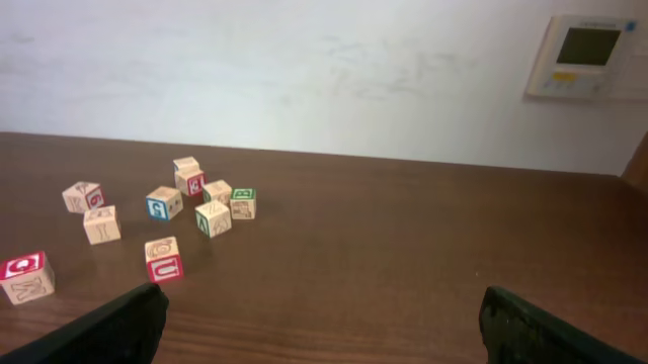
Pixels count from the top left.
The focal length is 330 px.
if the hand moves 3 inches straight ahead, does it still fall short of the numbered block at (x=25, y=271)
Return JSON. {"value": true}
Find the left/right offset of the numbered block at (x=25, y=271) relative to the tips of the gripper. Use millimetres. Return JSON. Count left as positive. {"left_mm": 269}
